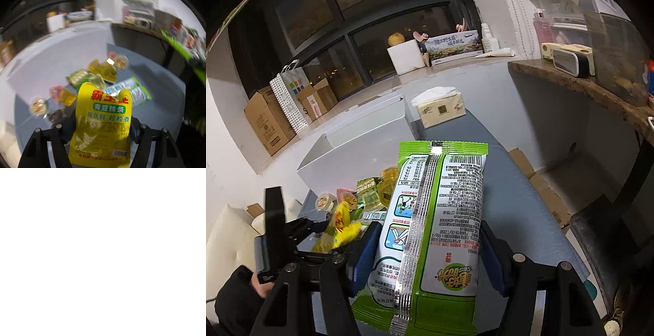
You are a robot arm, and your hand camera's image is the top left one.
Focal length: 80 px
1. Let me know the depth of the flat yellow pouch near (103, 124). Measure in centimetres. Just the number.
9.3
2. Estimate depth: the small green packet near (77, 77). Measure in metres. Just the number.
0.188
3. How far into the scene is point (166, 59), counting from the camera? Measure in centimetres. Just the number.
68.7
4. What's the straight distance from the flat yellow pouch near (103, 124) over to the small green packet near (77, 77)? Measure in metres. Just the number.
0.134
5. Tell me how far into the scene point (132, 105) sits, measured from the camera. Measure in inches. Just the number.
6.3
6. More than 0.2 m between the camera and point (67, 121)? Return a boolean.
false
